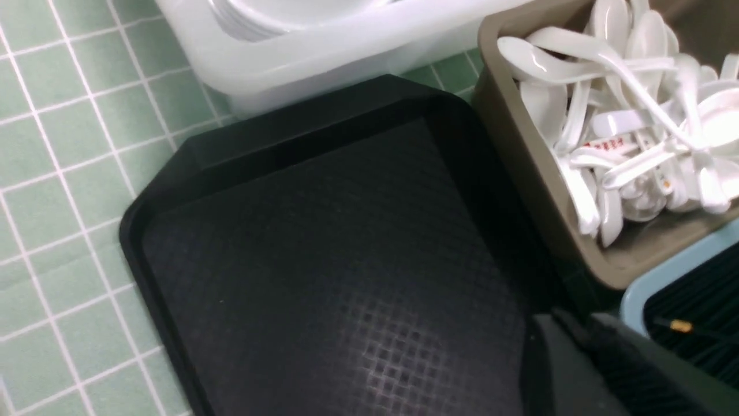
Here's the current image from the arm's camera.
the spot at 362,74 depth from viewpoint:
410 mm.
camera depth of the spot at 111,21:
414 mm.
camera-to-spot at 436,123 distance:
459 mm.
less depth (the spot at 661,335 vs the spot at 167,227):
The spot at 167,227.
estimated depth of the spot at 578,318:
444 mm.
3D dist the spot at 111,21 to the spot at 294,36:
208 mm.
the spot at 578,318 ↔ the spot at 661,335 distance:
77 mm.
